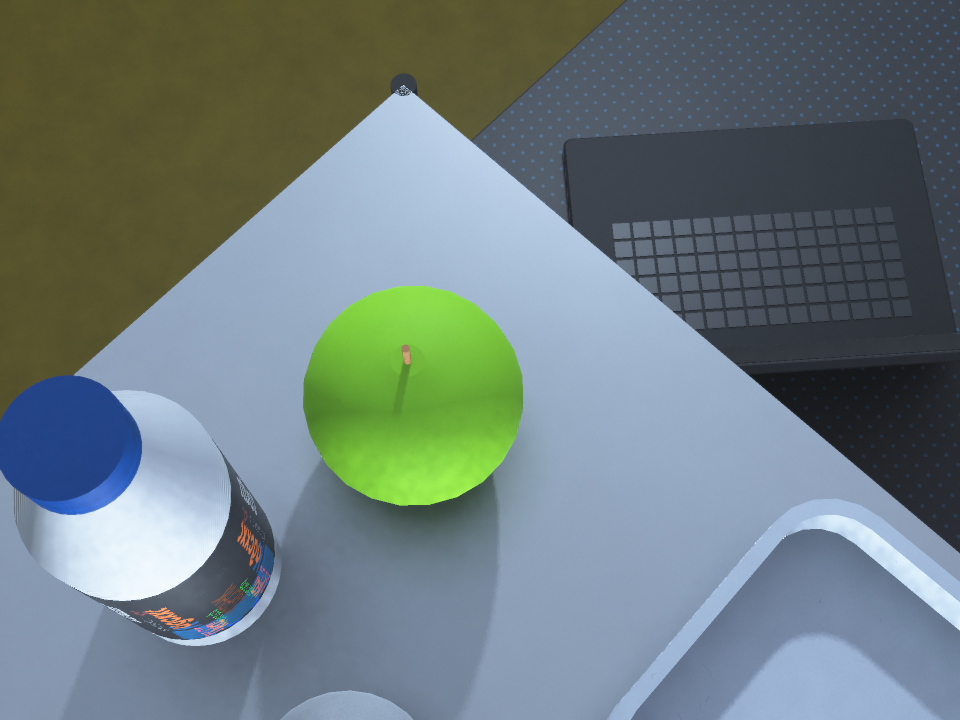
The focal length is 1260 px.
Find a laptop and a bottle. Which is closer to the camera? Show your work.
Laptop: pixel (776, 239), depth: about 117.3 cm
Bottle: pixel (138, 509), depth: about 30.4 cm
Comparison: 30.4 < 117.3
Closer: bottle
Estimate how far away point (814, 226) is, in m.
1.177
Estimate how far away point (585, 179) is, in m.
1.196
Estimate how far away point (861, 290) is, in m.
1.153
